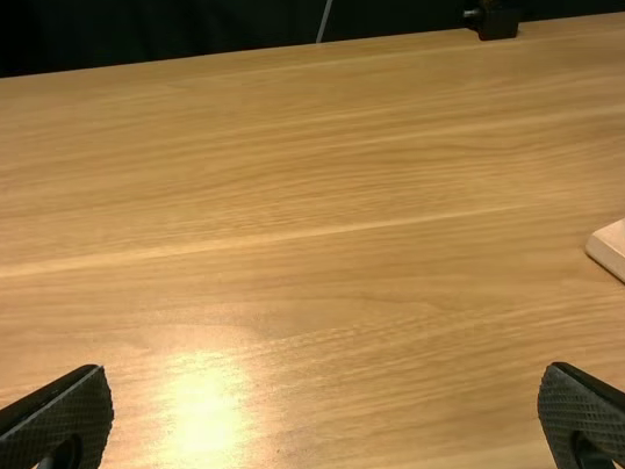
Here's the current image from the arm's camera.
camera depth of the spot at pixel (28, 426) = 6.5 cm.
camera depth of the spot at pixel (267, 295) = 27.6 cm.
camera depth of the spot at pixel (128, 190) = 36.7 cm.
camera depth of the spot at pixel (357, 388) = 22.7 cm.
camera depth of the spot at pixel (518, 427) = 20.6 cm.
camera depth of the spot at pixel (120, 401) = 23.2 cm.
